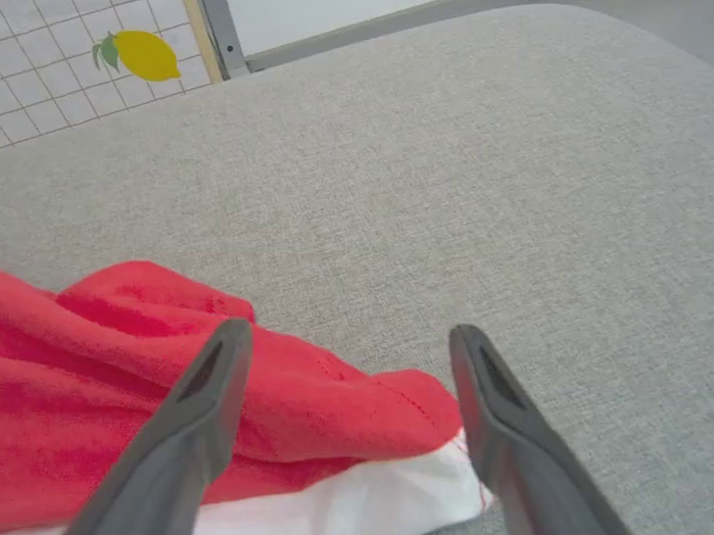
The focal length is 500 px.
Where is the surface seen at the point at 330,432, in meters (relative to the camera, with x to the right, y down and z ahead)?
(-0.009, 0.054, 0.162)

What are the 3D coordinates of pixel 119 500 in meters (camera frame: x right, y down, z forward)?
(-0.031, 0.030, 0.062)

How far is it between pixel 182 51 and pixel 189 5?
0.064 metres

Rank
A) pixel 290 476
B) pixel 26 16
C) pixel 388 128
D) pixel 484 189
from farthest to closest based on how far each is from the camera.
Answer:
pixel 26 16 > pixel 388 128 > pixel 484 189 > pixel 290 476

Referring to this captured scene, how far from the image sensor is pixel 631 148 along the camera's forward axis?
261 millimetres

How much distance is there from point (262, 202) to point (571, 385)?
6.55 inches

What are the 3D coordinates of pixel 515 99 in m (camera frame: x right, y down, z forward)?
(0.092, -0.098, 0.303)

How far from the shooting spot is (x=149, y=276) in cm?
21.3

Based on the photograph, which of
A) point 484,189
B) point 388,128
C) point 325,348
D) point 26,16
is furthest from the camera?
point 26,16

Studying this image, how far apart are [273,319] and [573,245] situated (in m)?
0.133

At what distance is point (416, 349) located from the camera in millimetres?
195

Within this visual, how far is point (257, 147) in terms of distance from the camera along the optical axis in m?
0.296

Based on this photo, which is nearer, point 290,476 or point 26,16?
point 290,476

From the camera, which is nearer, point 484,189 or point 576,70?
point 484,189

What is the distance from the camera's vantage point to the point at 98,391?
0.558 feet

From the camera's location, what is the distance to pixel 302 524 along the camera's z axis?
16.2cm

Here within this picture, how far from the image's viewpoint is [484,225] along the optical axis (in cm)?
23.6

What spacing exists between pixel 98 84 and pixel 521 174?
0.699 meters

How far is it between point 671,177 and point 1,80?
814mm

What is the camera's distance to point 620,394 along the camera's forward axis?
179 millimetres

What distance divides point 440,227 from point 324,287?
0.205 ft

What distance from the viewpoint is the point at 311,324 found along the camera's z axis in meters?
0.207
